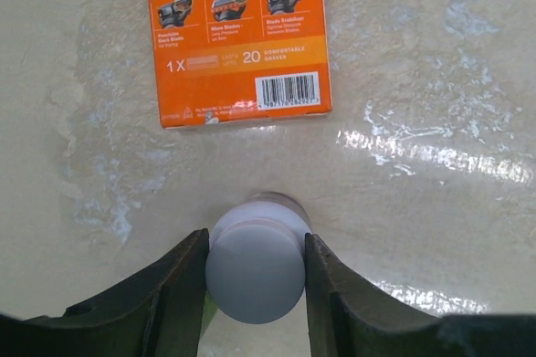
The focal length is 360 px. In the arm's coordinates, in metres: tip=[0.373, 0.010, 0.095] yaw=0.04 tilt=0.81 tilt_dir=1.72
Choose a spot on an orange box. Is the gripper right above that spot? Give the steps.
Orange box: at (238, 24)
Spot straight below the gripper: (256, 240)
Offset right in the image: about -0.019 m
Offset up in the image: about 0.111 m
Image right, in the arm's axes = (cos(yaw), sin(yaw)) = (cos(0.04), sin(0.04)) = (0.999, 0.040)
Image up, in the arm's axes = (-sin(yaw), cos(yaw)) = (-0.040, 0.999)
Move = offset right * image right + offset up * image up = -0.019 * (0.999, 0.040) + 0.111 * (-0.040, 0.999) = (-0.023, 0.110) m
Goal = tip + move = (0.373, 0.010) + (-0.023, 0.110) = (0.350, 0.120) m
Length of the move = sqrt((-0.023)^2 + 0.110^2) = 0.112 m
Lined up (within 0.02 m)? 0.112 >= 0.02, so no
